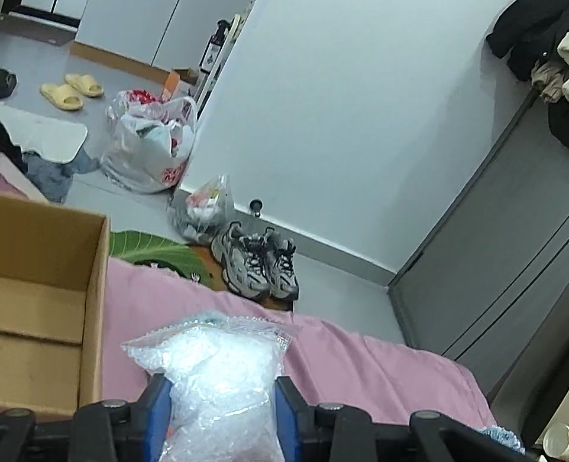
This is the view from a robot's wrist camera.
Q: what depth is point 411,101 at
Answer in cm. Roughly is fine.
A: 134 centimetres
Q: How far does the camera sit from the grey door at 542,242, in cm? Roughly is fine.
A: 113 centimetres
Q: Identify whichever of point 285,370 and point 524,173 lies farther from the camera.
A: Point 524,173
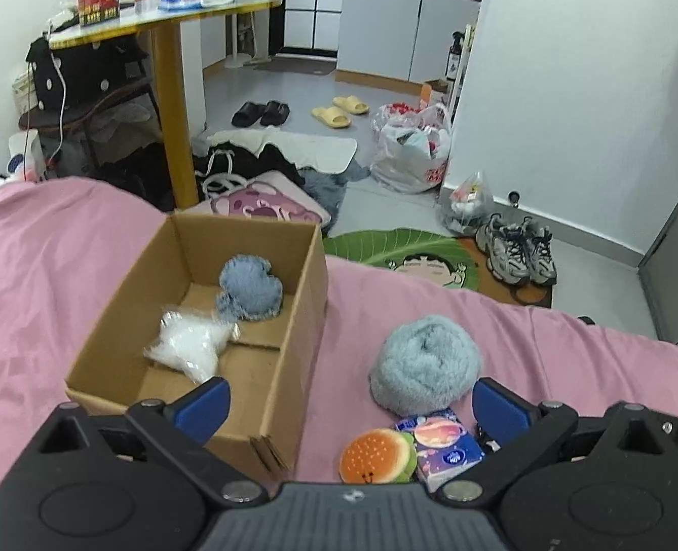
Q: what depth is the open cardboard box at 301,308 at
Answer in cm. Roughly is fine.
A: 27 centimetres
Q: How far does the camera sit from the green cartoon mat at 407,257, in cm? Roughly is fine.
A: 113 centimetres
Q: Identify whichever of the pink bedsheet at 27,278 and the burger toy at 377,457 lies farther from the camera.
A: The pink bedsheet
